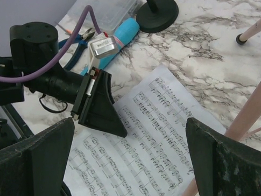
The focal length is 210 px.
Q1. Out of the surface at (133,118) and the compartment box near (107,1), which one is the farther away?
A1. The compartment box near (107,1)

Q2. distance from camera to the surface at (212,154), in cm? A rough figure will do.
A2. Approximately 9 cm

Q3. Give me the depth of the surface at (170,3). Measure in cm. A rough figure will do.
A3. Approximately 51 cm

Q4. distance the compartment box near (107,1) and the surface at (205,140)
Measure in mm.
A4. Approximately 570 mm

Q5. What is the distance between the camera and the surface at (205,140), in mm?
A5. Approximately 103 mm

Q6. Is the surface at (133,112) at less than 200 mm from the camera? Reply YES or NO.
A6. NO

